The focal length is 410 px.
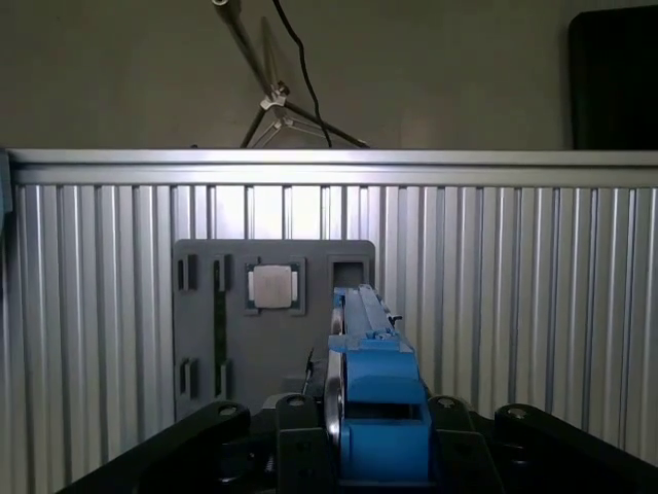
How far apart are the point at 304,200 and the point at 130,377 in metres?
0.263

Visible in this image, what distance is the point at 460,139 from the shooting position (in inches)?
47.82

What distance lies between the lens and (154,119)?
1216mm

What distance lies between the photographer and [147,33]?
121.2 cm

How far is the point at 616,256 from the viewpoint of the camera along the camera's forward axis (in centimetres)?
42.2

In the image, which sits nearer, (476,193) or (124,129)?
(476,193)

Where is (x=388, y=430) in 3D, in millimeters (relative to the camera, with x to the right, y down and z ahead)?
(15, 45, 103)

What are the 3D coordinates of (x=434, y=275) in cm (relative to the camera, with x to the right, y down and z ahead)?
(11.0, 2.3, 42.2)

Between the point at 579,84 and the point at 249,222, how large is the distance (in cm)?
117.3

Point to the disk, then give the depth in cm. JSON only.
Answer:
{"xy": [373, 376], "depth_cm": 11.6}

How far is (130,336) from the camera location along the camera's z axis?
1.401 ft

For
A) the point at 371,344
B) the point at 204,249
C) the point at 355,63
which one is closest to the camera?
the point at 371,344

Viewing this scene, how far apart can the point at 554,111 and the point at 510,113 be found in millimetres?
134

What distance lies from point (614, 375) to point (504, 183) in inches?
9.18

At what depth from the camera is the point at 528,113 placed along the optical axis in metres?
1.214

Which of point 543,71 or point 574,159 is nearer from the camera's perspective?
point 574,159

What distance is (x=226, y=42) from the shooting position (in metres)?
1.211

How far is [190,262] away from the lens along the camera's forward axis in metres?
0.399
